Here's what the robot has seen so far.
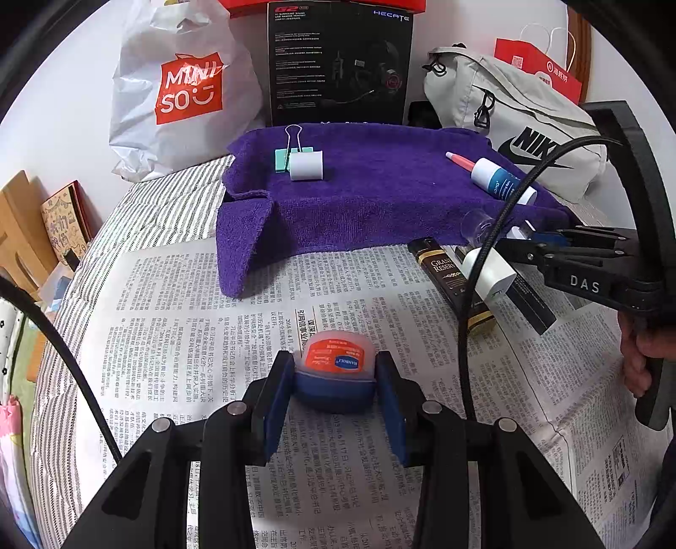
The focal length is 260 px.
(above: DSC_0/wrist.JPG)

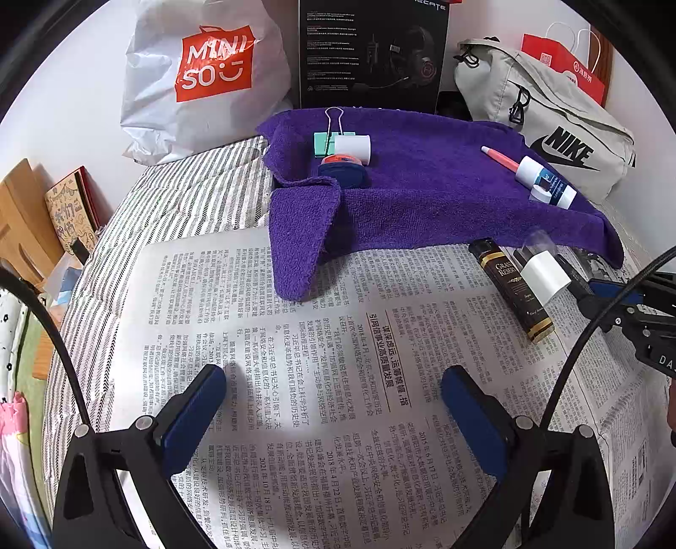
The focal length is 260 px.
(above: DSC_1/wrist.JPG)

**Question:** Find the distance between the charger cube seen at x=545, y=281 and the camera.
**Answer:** 12.0 centimeters

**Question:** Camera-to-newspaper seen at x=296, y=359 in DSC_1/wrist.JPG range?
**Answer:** 11.5 centimeters

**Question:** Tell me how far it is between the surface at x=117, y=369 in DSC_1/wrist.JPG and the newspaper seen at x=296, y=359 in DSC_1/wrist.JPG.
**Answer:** 10.6 centimeters

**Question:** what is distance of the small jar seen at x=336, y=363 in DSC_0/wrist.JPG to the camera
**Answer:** 10.6 centimeters

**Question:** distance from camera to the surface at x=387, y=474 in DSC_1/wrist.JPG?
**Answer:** 8.4 centimeters

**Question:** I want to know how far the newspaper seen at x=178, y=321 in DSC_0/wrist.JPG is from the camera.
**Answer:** 13.5 centimeters

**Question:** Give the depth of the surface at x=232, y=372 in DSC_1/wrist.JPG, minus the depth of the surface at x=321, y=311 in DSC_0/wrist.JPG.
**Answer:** -3.6 centimeters

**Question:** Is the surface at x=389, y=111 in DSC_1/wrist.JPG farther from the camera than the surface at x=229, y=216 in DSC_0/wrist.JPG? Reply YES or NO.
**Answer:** YES

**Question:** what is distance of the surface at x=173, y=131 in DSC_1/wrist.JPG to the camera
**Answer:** 21.9 centimeters

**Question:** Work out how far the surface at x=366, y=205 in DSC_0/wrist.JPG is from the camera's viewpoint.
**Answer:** 15.4 centimeters

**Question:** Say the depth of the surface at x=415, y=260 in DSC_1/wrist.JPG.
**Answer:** 15.2 centimeters

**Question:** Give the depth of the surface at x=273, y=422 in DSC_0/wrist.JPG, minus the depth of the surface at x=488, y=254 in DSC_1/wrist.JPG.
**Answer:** -7.2 centimeters

